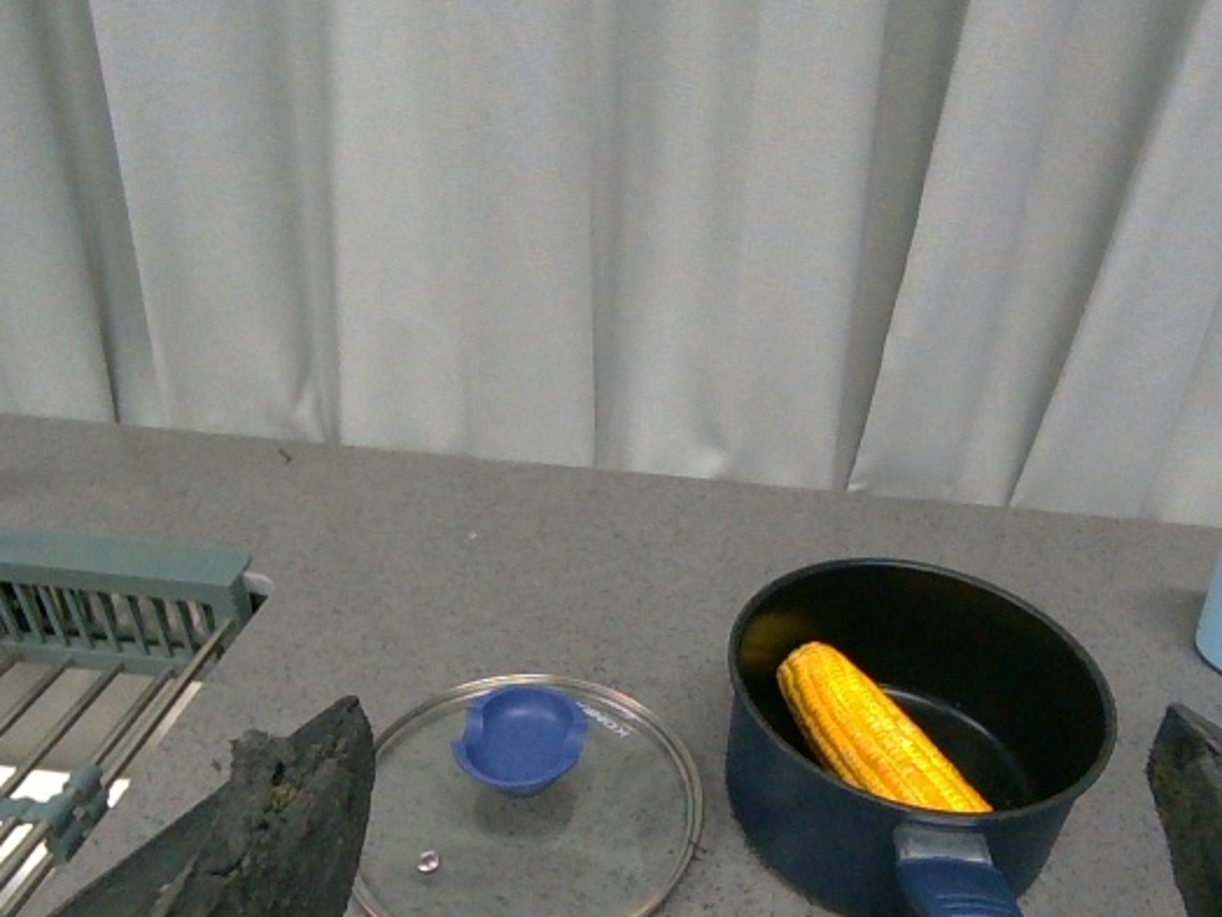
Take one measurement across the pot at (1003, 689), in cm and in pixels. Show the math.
True span ≈ 13.2 cm
Opposite edges: (743, 829), (1055, 836)
Apparent span = √((1055 − 743)² + (836 − 829)²) = 312 px
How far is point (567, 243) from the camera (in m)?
0.626
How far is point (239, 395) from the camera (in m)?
0.723
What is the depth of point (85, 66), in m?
0.612
